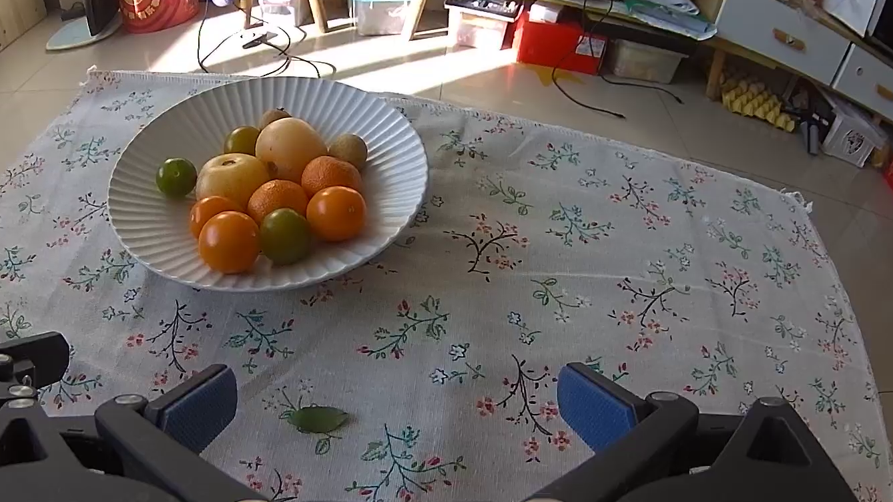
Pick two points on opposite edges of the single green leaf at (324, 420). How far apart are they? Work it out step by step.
True size ≈ 3.2 cm
Edges: (285, 420), (350, 420)
Size in the image = 350 - 285 = 65 px
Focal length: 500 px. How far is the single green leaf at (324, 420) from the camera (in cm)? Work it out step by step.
Distance = focal length × true size / size in the image = 500 × 3.2 / 65 = 24.6 cm
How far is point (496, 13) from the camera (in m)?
1.081
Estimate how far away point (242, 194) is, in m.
0.289
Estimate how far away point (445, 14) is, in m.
1.184
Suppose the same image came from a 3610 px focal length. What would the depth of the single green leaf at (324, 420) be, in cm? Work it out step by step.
Distance = focal length × true size / size in the image = 3610 × 3.2 / 65 = 177.7 cm
